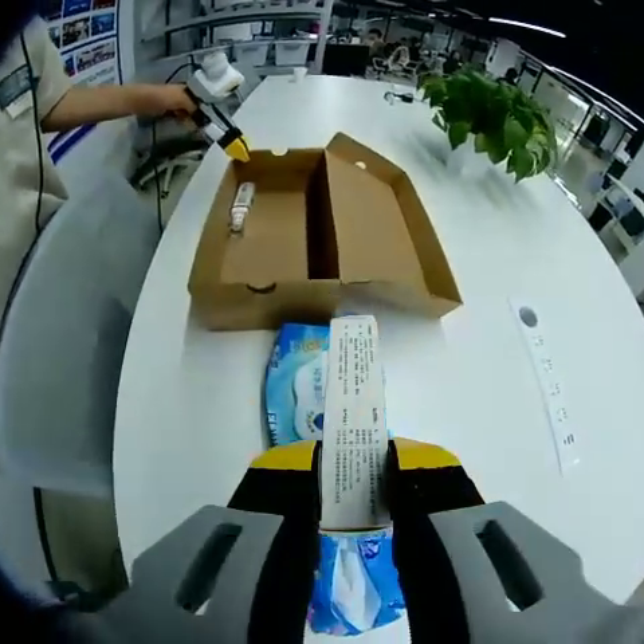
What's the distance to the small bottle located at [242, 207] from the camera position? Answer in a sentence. Seen from the camera, the small bottle located at [242, 207] lies at a depth of 0.393 m.
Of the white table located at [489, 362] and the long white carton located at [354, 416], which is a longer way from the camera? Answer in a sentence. Of the white table located at [489, 362] and the long white carton located at [354, 416], the one sitting further away is the white table.
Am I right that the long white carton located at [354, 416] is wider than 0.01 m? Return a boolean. True
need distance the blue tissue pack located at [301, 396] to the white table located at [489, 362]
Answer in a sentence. The segment joining the blue tissue pack located at [301, 396] and the white table located at [489, 362] has a length of 0.250 m.
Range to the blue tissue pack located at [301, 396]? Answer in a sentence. In camera coordinates, the blue tissue pack located at [301, 396] has a depth of 0.251 m.
